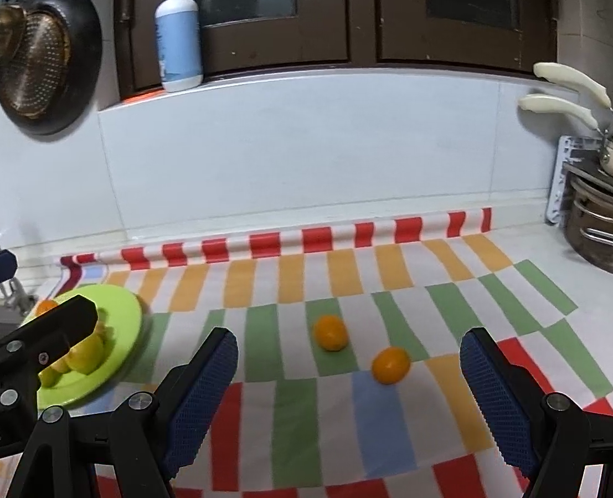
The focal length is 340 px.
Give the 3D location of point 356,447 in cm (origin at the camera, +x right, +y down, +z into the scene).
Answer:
(3.5, 15.5, 23.2)

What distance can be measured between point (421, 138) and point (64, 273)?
2.068ft

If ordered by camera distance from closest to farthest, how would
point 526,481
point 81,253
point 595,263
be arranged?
point 526,481 < point 595,263 < point 81,253

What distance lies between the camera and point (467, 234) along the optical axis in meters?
0.497

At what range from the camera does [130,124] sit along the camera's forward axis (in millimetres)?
411

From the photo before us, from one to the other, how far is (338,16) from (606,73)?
494 millimetres

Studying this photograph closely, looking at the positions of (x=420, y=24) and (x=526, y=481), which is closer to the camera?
(x=526, y=481)

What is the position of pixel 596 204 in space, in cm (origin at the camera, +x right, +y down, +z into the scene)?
(40.7, -6.0, 35.2)

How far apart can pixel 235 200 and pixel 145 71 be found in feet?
0.839

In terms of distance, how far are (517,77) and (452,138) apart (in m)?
0.196

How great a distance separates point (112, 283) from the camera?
0.469m

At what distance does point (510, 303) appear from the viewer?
34.7cm

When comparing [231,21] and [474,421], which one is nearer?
[474,421]

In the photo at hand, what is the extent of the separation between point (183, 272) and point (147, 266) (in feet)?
0.226

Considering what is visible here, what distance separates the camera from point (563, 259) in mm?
411

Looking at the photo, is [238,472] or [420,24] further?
[420,24]

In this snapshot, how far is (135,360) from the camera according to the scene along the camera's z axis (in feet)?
1.081

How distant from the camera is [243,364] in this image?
32.3 centimetres

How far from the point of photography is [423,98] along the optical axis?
1.374ft

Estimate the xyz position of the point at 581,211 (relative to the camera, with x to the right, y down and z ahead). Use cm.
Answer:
(40.7, -5.3, 38.5)

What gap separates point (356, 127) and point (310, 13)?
0.633 feet

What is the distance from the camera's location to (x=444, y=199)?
49.5 centimetres

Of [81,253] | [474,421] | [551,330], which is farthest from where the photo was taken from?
[81,253]
